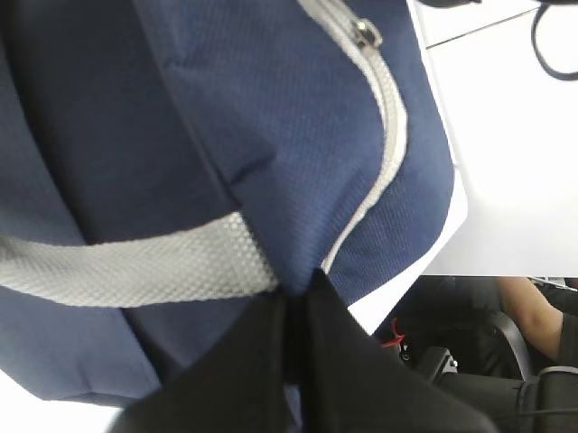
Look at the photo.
Does the grey handle seen at (136, 267) sit beyond the 82 mm mark from the camera? Yes or no?
Answer: yes
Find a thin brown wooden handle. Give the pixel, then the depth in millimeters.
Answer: not in frame
what depth is the surface at (310, 269) at
I need it in millimeters.
Answer: 113 mm
